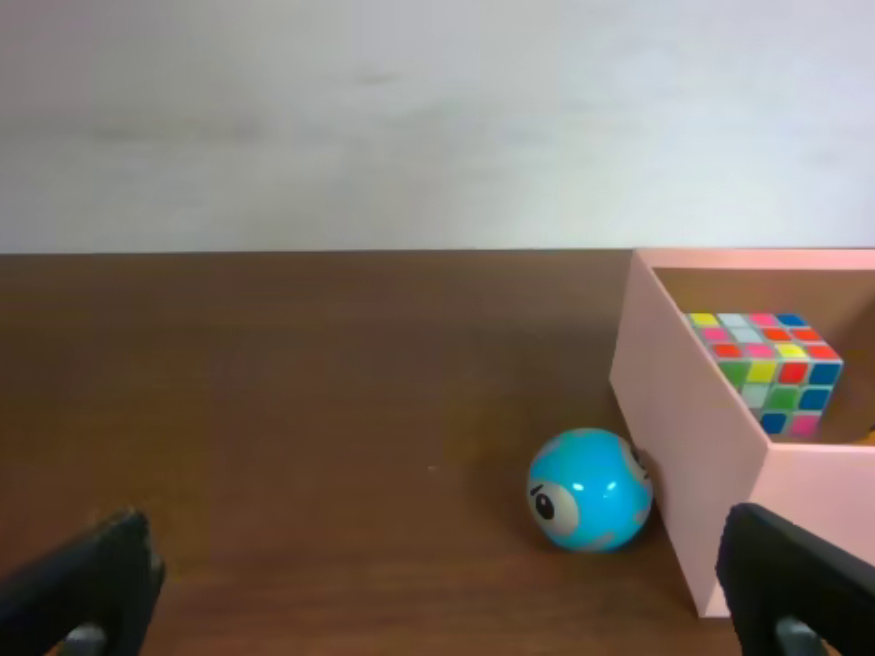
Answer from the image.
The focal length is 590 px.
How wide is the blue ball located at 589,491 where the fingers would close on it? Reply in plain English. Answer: To fit around the blue ball located at 589,491, the fingers should spread 0.060 meters.
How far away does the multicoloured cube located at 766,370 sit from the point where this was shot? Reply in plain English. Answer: From the lens, the multicoloured cube located at 766,370 is about 0.346 meters away.
